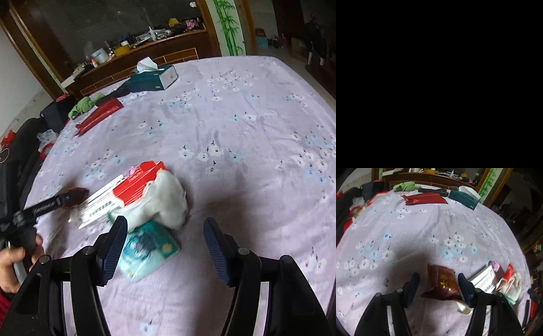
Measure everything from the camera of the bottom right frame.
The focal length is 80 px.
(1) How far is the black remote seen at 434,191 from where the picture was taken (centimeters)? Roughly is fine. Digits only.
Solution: 30
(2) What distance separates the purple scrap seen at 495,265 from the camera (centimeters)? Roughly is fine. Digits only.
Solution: 16
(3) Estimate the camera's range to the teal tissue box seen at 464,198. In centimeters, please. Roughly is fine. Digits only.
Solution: 30
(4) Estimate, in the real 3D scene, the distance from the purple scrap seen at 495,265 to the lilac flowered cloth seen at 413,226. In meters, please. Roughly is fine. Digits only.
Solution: 0.22
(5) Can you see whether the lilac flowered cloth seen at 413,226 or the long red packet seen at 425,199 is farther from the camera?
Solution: long red packet
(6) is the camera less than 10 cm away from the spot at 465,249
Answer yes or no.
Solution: No
